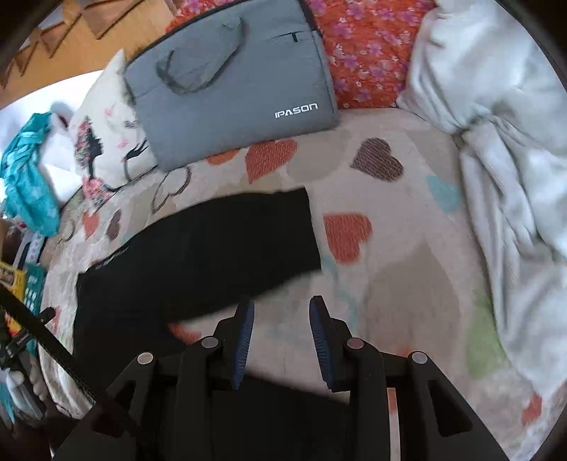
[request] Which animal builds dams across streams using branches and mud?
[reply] A beaver
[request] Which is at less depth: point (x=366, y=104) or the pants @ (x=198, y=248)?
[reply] the pants @ (x=198, y=248)
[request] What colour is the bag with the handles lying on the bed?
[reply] The bag is grey.
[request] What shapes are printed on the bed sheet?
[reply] Hearts
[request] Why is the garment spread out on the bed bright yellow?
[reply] The garment on the bed is actually black, not yellow.
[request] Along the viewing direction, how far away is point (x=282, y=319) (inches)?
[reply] 8.2 inches
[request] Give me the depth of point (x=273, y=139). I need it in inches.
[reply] 13.1 inches
